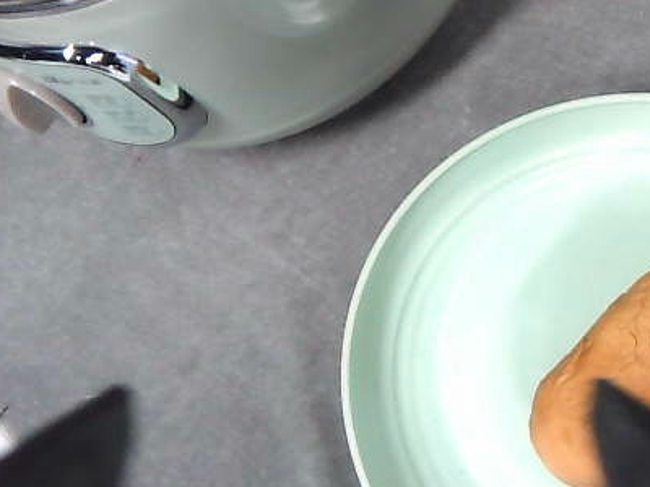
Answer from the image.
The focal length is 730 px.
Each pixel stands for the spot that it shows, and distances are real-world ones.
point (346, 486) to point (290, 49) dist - 17.3 cm
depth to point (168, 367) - 34.4 cm
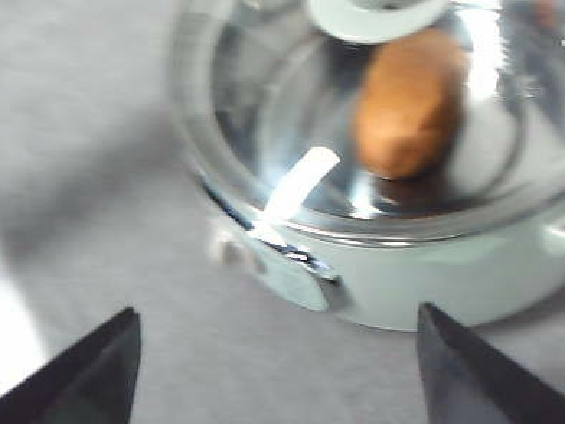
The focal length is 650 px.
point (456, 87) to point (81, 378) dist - 30.3 cm
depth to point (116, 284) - 45.6 cm
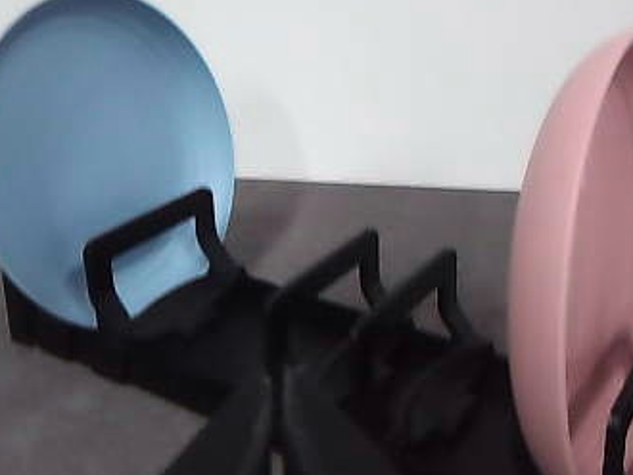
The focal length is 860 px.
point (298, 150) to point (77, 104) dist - 28.6 cm
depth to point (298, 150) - 76.2 cm
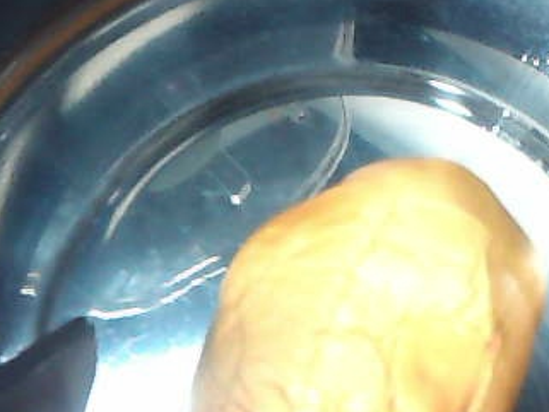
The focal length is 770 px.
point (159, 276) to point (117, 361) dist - 2.1 cm
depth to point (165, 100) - 17.6 cm
